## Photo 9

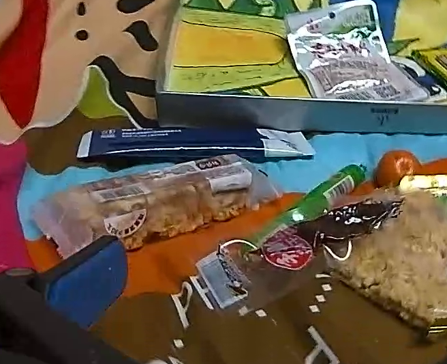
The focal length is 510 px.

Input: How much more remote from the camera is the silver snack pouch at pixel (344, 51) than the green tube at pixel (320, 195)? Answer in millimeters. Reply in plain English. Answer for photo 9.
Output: The additional distance from the camera to the silver snack pouch at pixel (344, 51), beyond the green tube at pixel (320, 195), is 144 millimetres.
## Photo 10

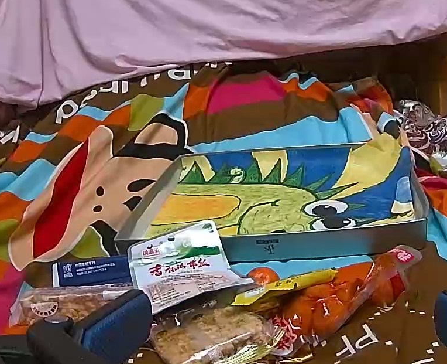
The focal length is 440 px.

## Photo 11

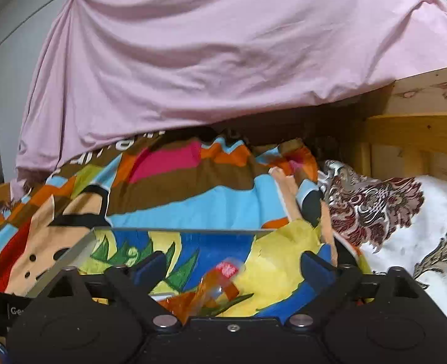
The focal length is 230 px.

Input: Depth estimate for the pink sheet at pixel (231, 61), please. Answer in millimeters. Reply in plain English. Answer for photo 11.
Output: The z-distance from the camera to the pink sheet at pixel (231, 61) is 437 millimetres.
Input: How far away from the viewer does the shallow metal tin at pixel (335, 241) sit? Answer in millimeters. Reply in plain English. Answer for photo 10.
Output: The shallow metal tin at pixel (335, 241) appears at a camera distance of 437 millimetres.
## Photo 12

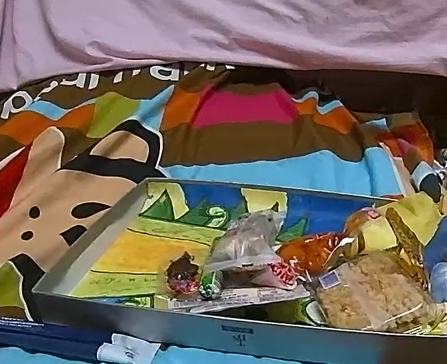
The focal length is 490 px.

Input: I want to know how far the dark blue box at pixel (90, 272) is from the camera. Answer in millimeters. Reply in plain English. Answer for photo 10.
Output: The distance between the lens and the dark blue box at pixel (90, 272) is 457 millimetres.
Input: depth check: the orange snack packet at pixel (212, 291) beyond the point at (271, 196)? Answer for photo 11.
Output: no
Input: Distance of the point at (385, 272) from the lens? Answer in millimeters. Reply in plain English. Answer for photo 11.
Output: The point at (385, 272) is at a depth of 165 millimetres.
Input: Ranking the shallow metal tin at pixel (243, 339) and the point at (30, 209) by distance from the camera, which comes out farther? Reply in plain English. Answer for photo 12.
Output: Comparing the shallow metal tin at pixel (243, 339) with the point at (30, 209), the object at greater depth is the point at (30, 209).
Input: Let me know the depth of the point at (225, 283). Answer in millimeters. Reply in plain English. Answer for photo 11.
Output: Measured from the camera, the point at (225, 283) is 176 millimetres away.
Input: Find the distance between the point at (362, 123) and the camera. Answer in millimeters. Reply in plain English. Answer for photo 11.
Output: The picture puts the point at (362, 123) at a depth of 426 millimetres.
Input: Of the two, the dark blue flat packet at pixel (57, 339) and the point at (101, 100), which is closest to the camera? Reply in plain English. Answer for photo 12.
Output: Between the dark blue flat packet at pixel (57, 339) and the point at (101, 100), the one that comes first in depth is the dark blue flat packet at pixel (57, 339).
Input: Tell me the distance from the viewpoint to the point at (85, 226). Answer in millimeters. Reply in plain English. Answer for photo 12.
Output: The point at (85, 226) appears at a camera distance of 558 millimetres.
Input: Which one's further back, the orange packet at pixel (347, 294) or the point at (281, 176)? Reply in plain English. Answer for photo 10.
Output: Between the orange packet at pixel (347, 294) and the point at (281, 176), the one lying at greater depth is the point at (281, 176).
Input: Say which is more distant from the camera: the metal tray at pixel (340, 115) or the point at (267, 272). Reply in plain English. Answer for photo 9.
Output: Of the pair the metal tray at pixel (340, 115) and the point at (267, 272), the one farther out is the metal tray at pixel (340, 115).
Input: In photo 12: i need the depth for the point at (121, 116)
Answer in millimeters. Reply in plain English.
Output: The camera sees the point at (121, 116) at a depth of 698 millimetres.
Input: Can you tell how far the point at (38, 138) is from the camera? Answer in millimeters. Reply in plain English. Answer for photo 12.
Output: From where the picture was taken, the point at (38, 138) is about 631 millimetres away.
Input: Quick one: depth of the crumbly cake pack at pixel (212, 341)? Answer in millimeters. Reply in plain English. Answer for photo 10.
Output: The camera is separated from the crumbly cake pack at pixel (212, 341) by 298 millimetres.
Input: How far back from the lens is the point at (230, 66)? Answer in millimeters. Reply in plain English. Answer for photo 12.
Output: The point at (230, 66) sits 773 millimetres from the camera.
